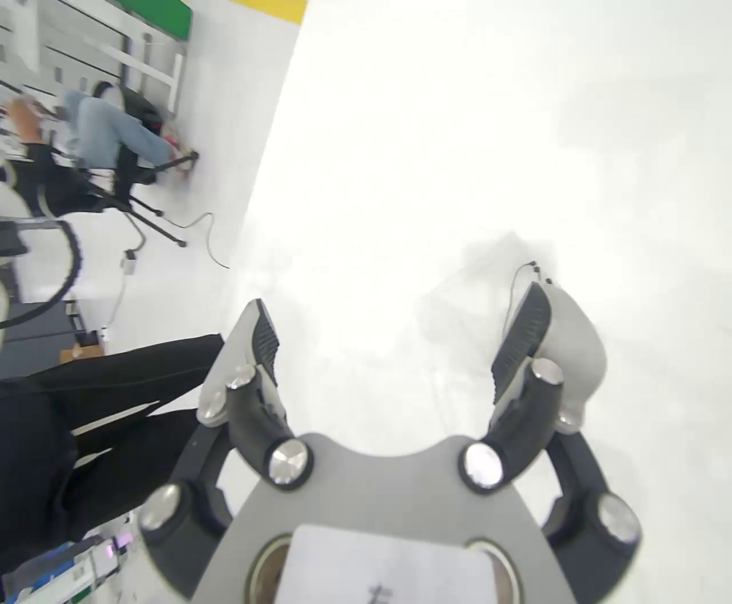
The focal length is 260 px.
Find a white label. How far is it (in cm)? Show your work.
Position in the image: (331, 565)
Endpoints: (285, 564), (491, 564)
Apparent span = 491 - 285 = 206 px
True span: about 3.6 cm
Depth = focal length * true span / apparent span = 260 * 3.6 / 206 = 4.5 cm
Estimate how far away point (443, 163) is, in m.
0.244
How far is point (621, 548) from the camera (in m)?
0.054
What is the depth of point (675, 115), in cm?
16.4
